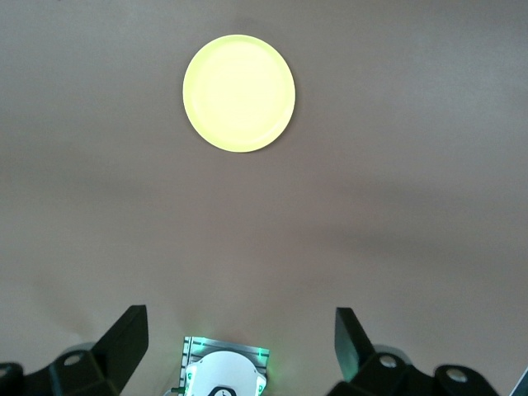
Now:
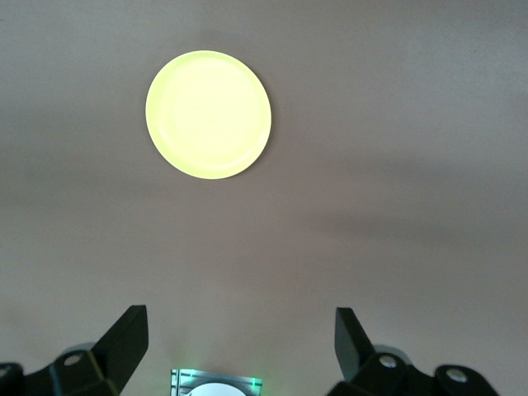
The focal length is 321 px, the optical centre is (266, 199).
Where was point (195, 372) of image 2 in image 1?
[206, 340]
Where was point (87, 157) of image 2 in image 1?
[124, 128]
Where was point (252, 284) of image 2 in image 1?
[266, 254]
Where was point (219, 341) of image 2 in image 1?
[231, 310]
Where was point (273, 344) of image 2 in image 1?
[282, 315]
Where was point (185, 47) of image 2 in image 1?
[222, 31]
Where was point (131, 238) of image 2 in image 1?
[157, 205]
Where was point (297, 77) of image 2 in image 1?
[319, 62]
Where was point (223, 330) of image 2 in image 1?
[236, 299]
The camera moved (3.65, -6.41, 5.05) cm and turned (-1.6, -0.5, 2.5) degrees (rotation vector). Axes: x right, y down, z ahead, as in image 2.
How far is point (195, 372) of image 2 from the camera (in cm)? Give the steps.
Match in image 1: (206, 340)
Lens distortion: small
Without the rotation = (206, 340) rotated by (1.6, 0.5, -2.5) degrees = (216, 332)
Parallax in y = 332 − 372 = -40 px
Pixels from centre = 332 − 199 = 133 px
Depth = (focal length × move down − pixels from centre × move ahead) / parallax = (321 × (-6.41) − 133 × 5.05) / (-40) = (-2057.61 − 671.65) / (-40) = -2729.26 / (-40) = 68.2 cm
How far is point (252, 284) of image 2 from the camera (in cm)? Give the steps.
Match in image 1: (266, 254)
Lens distortion: small
Without the rotation = (266, 254) rotated by (1.6, 0.5, -2.5) degrees = (271, 245)
Parallax in y = 245 − 284 = -39 px
Pixels from centre = 245 − 199 = 46 px
Depth = (focal length × move down − pixels from centre × move ahead) / parallax = (321 × (-6.41) − 46 × 5.05) / (-39) = (-2057.61 − 232.3) / (-39) = -2289.91 / (-39) = 58.7 cm
